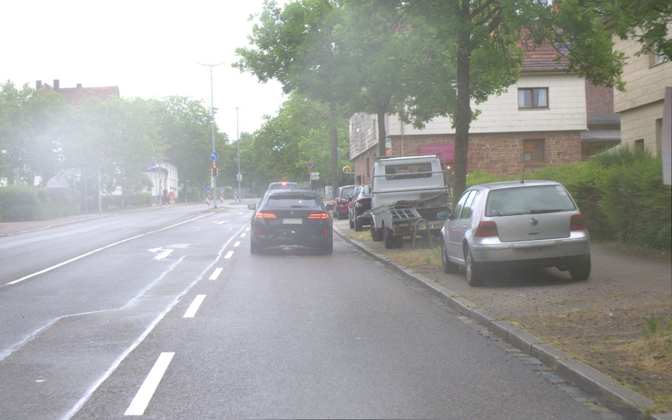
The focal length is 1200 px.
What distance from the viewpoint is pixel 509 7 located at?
2354 cm

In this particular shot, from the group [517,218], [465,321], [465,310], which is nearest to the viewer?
[465,321]

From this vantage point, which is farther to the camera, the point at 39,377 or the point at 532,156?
the point at 532,156

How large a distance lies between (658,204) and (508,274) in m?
4.51

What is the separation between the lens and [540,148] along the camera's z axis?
195ft

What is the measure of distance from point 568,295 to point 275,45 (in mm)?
21296

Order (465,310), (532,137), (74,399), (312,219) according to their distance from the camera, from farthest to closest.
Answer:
(532,137) → (312,219) → (465,310) → (74,399)

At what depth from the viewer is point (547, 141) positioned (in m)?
59.5

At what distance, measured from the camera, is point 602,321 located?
40.6ft

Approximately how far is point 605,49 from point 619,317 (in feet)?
40.5

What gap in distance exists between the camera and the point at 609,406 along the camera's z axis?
312 inches

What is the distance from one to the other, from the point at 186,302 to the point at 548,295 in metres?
4.64

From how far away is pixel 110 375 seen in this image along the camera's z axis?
9691 millimetres

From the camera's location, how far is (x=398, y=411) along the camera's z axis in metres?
8.23

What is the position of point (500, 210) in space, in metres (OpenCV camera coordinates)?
(2.30, 0.06, 16.54)

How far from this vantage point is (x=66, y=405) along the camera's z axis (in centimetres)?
835

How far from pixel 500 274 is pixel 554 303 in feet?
7.96

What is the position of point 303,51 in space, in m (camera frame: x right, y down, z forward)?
(-0.86, -4.38, 34.44)

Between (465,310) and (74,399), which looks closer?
(74,399)

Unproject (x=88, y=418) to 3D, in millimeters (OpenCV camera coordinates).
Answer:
(-1642, 1412, 8015)

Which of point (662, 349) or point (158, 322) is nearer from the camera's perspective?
point (662, 349)

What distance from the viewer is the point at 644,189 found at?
21222 millimetres

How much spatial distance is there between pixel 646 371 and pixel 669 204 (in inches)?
423
